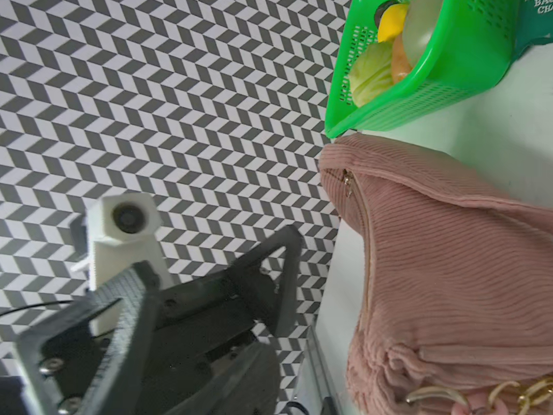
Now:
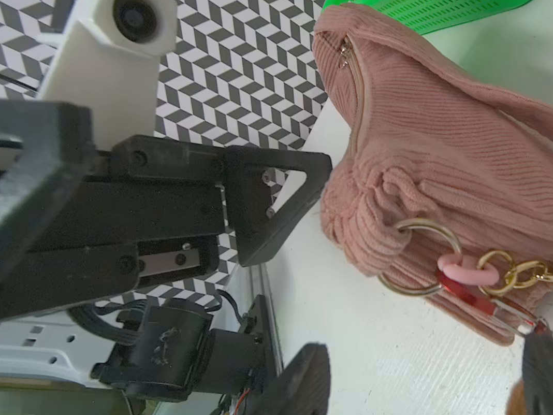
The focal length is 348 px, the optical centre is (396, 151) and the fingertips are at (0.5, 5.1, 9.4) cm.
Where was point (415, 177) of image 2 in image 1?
[414, 347]
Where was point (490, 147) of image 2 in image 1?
[484, 265]
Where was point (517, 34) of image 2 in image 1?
[495, 114]
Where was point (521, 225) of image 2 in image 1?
[518, 359]
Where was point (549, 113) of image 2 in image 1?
[531, 212]
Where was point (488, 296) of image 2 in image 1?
out of view
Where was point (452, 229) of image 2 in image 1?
[456, 384]
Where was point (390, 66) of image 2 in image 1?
[386, 197]
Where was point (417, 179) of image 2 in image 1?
[416, 348]
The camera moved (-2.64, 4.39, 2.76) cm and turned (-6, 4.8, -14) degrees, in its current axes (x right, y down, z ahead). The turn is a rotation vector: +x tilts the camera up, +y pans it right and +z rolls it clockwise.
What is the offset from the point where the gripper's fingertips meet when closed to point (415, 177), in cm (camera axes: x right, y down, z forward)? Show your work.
Same point in image 1: (414, 347)
Lens distortion: small, but non-square pixels can throw off triangulation
Depth ≈ 13.2 cm
Right of the camera = (x - centre x) × depth / focal length = (415 - 396) × 13.2 / 348 = 0.7 cm
Down from the camera = (y - centre y) × depth / focal length = (177 - 151) × 13.2 / 348 = 1.0 cm
From the fingertips = (right, down, depth) - fingertips = (0.7, 1.0, 13.2) - (0.5, 5.1, 9.4) = (0.2, -4.1, 3.8) cm
Between the fingers? no
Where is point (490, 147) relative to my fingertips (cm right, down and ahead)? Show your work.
Same point in image 1: (484, 265)
Lens distortion: small, but non-square pixels can throw off triangulation
Depth ≈ 16.9 cm
Right of the camera = (x - centre x) × depth / focal length = (490 - 396) × 16.9 / 348 = 4.6 cm
Down from the camera = (y - centre y) × depth / focal length = (147 - 151) × 16.9 / 348 = -0.2 cm
From the fingertips = (right, down, depth) - fingertips = (4.6, -0.2, 16.9) - (0.5, 5.1, 9.4) = (4.1, -5.3, 7.5) cm
Between the fingers? no
